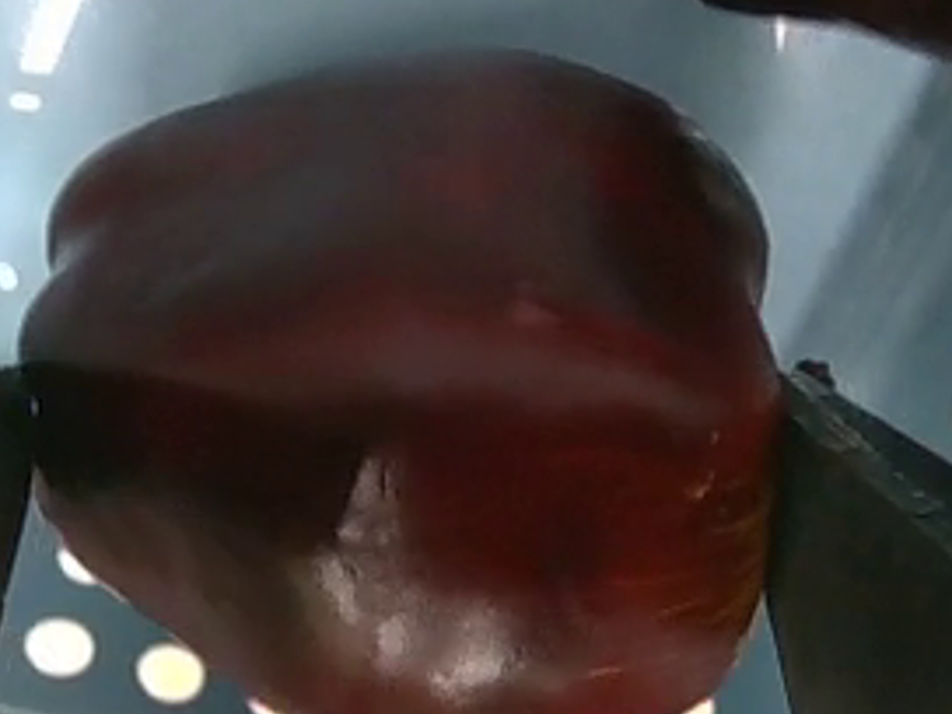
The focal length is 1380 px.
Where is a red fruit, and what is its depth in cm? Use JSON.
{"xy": [400, 369], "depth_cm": 12.0}
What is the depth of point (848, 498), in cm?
11.4
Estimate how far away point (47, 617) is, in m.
0.181
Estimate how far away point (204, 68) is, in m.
0.177
